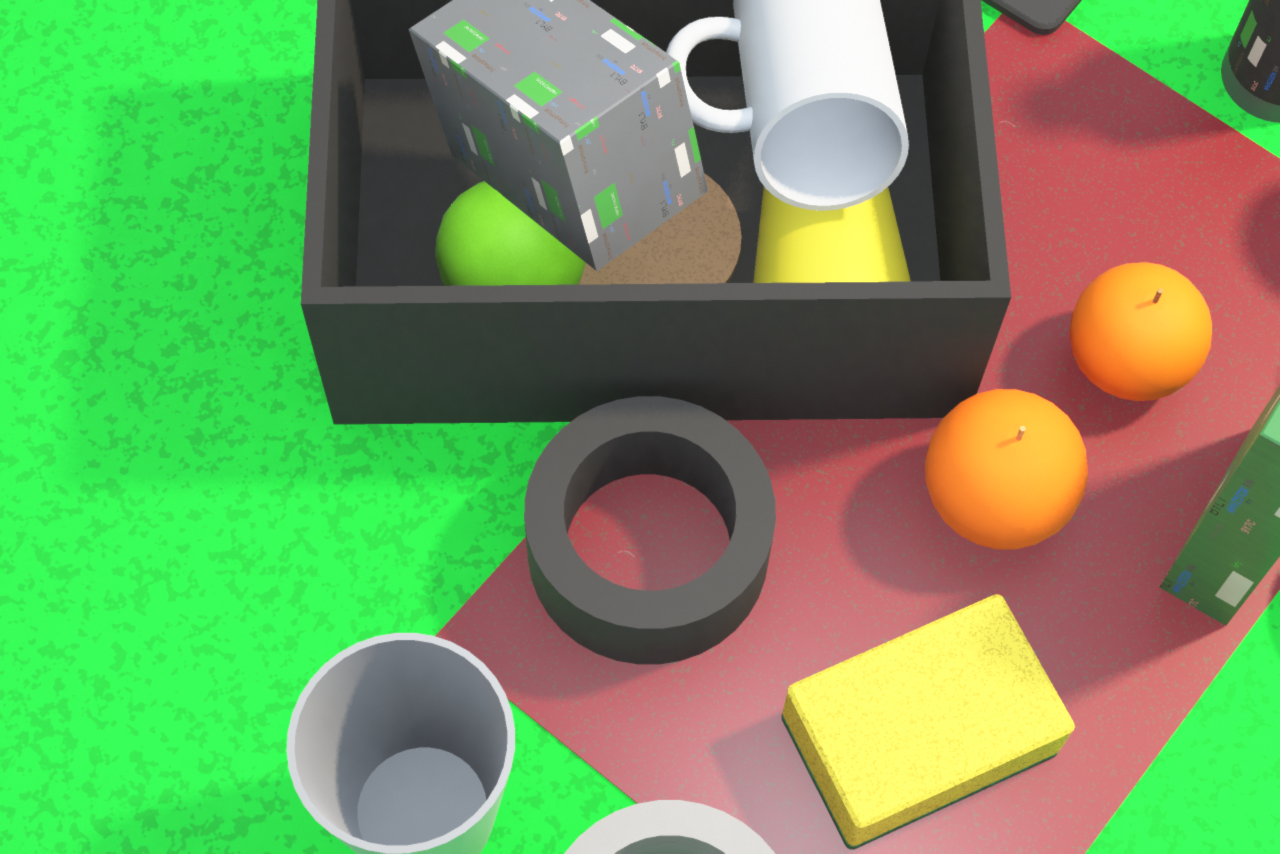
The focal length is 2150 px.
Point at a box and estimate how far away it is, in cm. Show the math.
Position in the image: (564, 117)
Edges: (440, 8), (686, 205)
Span in pixels = sqrt((686 - 440)**2 + (205 - 8)**2) = 315 px
Actual span ~ 13.9 cm
Distance = focal length * actual span / span in pixels = 2150 * 13.9 / 315 = 94.9 cm
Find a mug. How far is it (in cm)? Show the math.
Position in the image: (797, 72)
Edges: (695, 123), (896, 82)
Span in pixels = sqrt((896 - 695)**2 + (123 - 82)**2) = 205 px
Actual span ~ 9.0 cm
Distance = focal length * actual span / span in pixels = 2150 * 9.0 / 205 = 94.4 cm
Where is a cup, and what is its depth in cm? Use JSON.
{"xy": [403, 746], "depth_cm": 94.0}
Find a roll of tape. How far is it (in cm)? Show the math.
Position in the image: (649, 450)
Edges: (650, 396), (650, 664)
Span in pixels = 664 - 396 = 268 px
Actual span ~ 12.0 cm
Distance = focal length * actual span / span in pixels = 2150 * 12.0 / 268 = 96.3 cm
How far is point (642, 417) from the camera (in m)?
0.964
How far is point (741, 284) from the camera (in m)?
0.911
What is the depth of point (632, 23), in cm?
105.2
